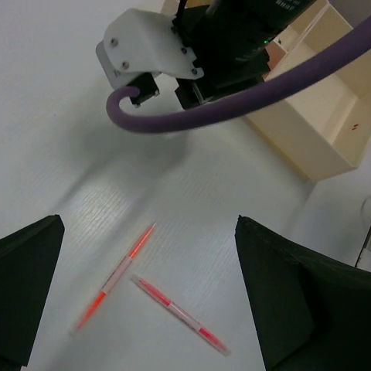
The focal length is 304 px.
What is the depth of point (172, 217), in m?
0.39
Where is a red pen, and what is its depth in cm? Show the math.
Position in the image: (114, 278)
Endpoints: (76, 329), (154, 223)
Size in the image = sqrt((154 - 76)^2 + (329 - 223)^2) = 132 px
Physical size: about 14.6 cm
Distance from the camera = focal length * physical size / size in the image = 304 * 14.6 / 132 = 33.6 cm
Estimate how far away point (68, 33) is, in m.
0.40
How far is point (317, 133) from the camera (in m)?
0.39
